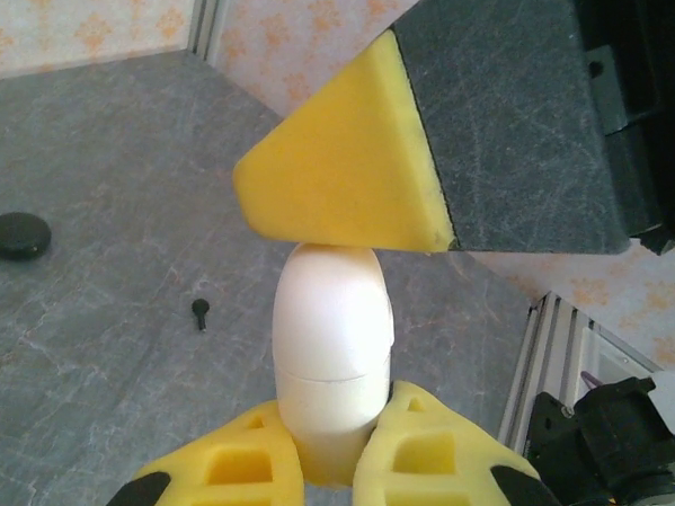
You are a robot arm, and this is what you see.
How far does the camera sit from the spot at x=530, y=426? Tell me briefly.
The distance between the lens and the spot at x=530, y=426 is 0.494 m.
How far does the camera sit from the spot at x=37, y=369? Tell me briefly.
The distance between the lens and the spot at x=37, y=369 is 0.330 m.
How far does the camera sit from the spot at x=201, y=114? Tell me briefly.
The distance between the lens and the spot at x=201, y=114 is 0.641 m.
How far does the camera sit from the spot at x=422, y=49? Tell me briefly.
The distance between the lens and the spot at x=422, y=49 is 0.064 m.
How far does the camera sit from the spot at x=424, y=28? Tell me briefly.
The distance between the lens and the spot at x=424, y=28 is 0.064 m.
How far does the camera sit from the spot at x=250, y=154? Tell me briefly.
The distance between the lens and the spot at x=250, y=154 is 0.079 m.
